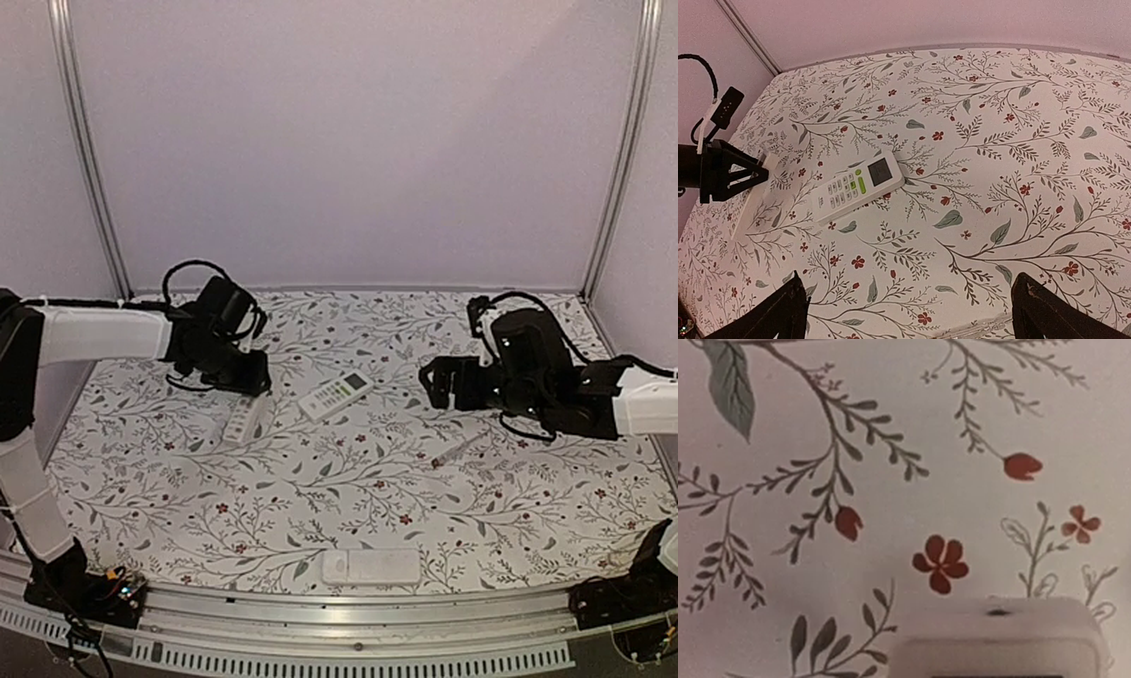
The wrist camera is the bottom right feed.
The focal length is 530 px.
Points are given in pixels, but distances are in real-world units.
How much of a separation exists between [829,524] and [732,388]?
0.186ft

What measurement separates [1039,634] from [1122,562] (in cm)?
9.6

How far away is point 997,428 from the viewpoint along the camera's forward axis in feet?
0.543

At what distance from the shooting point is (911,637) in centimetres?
8.5

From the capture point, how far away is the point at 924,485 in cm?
16.5

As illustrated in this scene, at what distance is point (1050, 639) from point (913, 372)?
0.113m

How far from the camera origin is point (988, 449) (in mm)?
165

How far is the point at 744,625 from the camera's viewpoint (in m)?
0.164

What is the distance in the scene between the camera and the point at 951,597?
0.162m

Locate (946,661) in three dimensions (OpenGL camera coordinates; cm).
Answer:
(0.6, -2.4, -8.1)

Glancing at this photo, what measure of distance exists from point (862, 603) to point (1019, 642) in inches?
3.55

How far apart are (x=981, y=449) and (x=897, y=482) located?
2.8 cm

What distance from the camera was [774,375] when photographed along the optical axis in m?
0.170

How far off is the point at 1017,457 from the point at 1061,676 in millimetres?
99

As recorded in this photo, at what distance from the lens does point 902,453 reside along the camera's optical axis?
16.6 cm

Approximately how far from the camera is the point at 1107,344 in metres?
0.166

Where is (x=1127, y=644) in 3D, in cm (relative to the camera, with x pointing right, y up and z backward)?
(7.0, -4.5, -15.8)

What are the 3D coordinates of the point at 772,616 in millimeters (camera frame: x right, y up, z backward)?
(-42, -34, -164)
